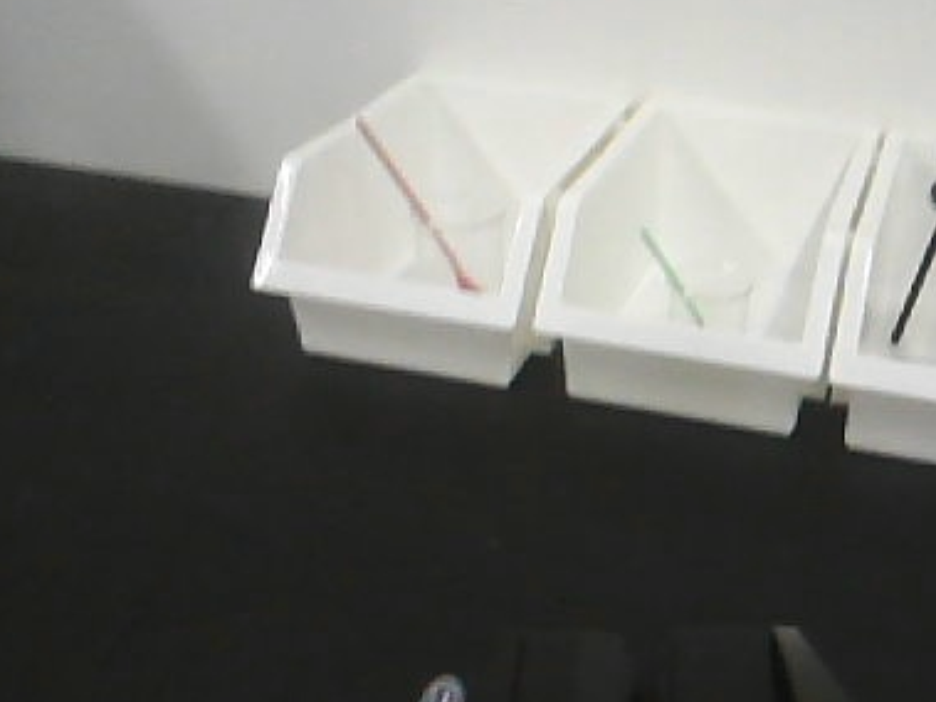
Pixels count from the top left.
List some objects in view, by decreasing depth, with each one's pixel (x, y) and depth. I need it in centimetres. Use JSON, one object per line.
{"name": "white plastic bin", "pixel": [695, 270], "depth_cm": 77.5}
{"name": "white plastic bin", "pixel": [440, 275], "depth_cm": 74.3}

